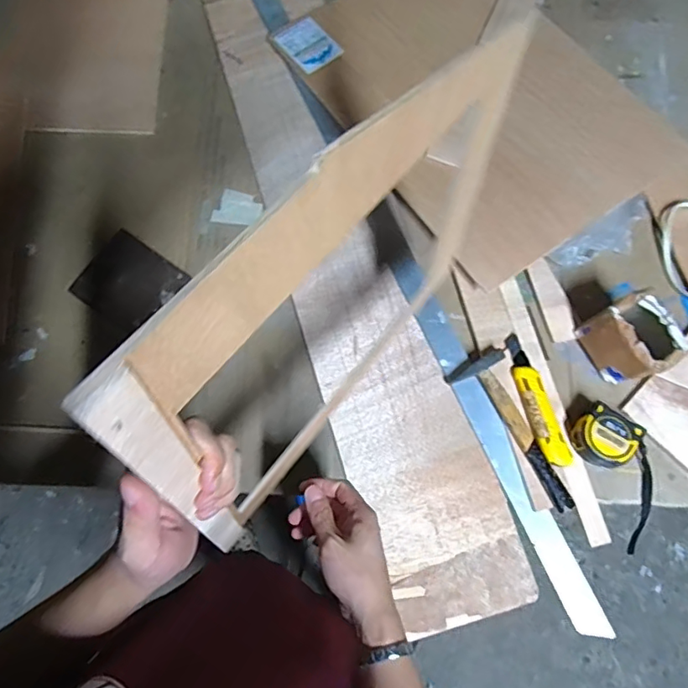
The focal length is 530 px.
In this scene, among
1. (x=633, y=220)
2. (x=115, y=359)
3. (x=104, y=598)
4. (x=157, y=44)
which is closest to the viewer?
(x=115, y=359)

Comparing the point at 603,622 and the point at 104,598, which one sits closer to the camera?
the point at 104,598

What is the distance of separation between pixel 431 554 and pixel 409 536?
3.3 cm

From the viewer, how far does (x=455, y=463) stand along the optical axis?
0.671 m

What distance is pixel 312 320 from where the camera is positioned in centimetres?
71.2

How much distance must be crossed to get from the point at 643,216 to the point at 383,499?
518mm

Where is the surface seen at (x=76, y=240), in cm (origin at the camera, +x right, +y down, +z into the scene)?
(-38.6, -14.9, 75.3)

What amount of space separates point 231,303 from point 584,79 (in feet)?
2.361

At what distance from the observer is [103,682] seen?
0.300 metres

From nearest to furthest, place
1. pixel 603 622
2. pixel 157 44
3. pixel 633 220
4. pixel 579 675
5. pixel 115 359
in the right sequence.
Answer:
pixel 115 359
pixel 603 622
pixel 633 220
pixel 157 44
pixel 579 675

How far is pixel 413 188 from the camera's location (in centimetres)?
71.7

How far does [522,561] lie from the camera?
0.644 metres

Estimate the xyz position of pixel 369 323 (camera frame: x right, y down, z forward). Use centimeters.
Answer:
(3.3, -2.7, 71.4)

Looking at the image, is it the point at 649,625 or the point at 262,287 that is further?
the point at 649,625

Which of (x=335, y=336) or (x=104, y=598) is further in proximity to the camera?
(x=335, y=336)

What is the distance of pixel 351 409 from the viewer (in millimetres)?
682

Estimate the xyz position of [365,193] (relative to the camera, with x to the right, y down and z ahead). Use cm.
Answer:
(1.2, -8.7, 31.2)

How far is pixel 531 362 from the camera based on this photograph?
714 mm

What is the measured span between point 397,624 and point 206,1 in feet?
3.005

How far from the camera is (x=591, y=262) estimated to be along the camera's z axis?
0.746m

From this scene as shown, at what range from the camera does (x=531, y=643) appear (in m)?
1.346

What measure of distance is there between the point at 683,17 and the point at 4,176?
1.073 metres

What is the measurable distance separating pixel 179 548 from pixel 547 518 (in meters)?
0.479
